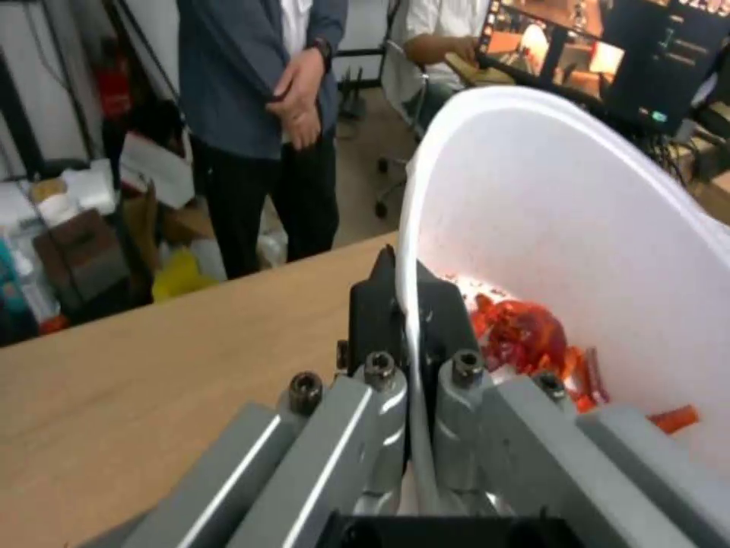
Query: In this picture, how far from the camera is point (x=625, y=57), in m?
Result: The depth is 1.073 metres.
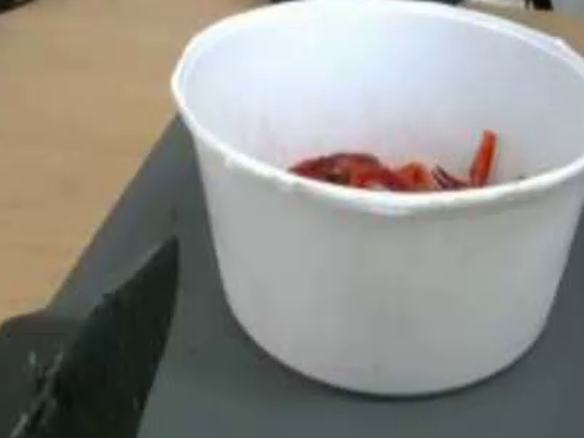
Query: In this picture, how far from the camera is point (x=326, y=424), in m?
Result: The depth is 0.325 metres.
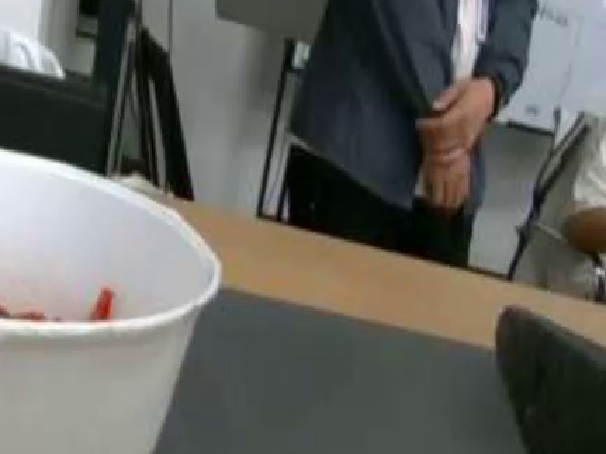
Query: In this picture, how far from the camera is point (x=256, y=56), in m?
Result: The depth is 3.071 metres.
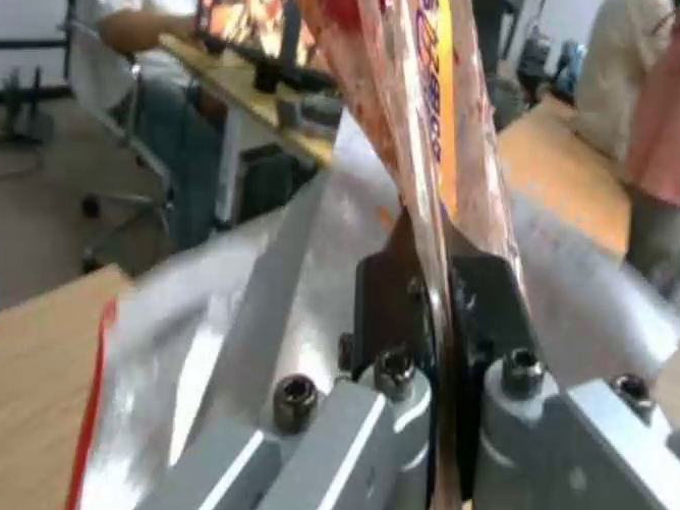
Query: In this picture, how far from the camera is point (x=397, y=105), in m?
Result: The depth is 0.123 metres.
